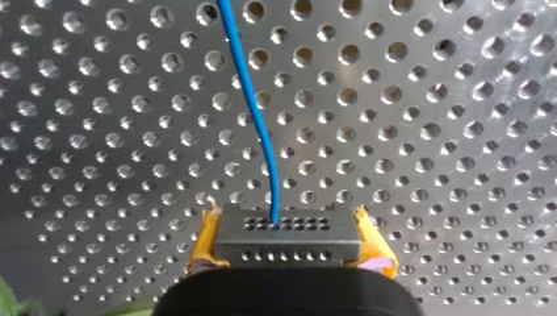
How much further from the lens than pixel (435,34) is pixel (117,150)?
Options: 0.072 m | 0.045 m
0.045 m

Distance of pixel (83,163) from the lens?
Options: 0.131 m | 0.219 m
0.219 m

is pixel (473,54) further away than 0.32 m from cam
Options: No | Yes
No

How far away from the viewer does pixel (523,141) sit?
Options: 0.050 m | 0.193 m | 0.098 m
0.193 m

